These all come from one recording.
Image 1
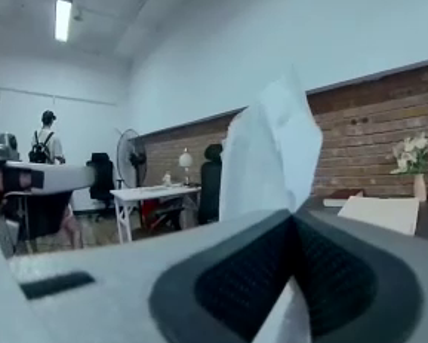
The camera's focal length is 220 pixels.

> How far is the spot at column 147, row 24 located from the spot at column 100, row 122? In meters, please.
about 2.08 m
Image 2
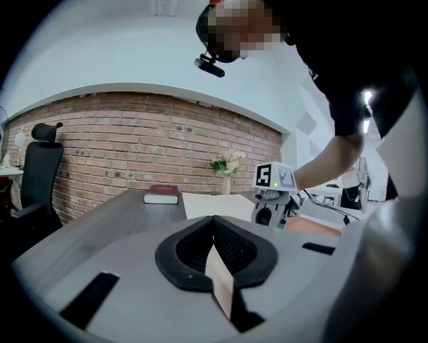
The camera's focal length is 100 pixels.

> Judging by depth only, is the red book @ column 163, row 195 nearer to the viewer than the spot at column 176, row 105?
yes
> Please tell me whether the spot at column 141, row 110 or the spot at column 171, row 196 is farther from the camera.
the spot at column 141, row 110
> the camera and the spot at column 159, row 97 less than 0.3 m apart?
no
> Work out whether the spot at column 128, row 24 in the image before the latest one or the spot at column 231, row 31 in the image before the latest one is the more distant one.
the spot at column 128, row 24 in the image before the latest one
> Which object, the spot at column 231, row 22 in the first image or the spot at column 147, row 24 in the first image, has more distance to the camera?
the spot at column 147, row 24 in the first image
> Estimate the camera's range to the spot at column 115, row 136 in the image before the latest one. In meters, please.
about 4.59 m
